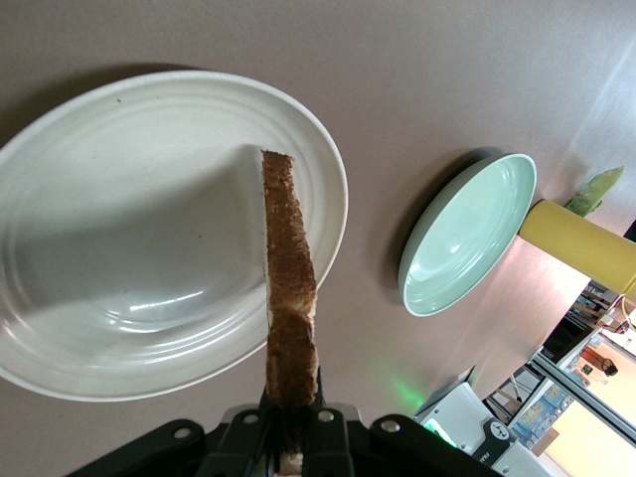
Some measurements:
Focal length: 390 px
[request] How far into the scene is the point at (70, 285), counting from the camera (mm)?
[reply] 186 millimeters
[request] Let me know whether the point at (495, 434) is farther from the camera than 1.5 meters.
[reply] no
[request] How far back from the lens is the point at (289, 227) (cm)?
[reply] 16.4 centimeters
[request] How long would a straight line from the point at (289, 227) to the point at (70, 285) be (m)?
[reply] 0.114 meters
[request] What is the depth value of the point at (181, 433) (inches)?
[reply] 4.2 inches
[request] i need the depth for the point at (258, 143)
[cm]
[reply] 21.1 centimeters
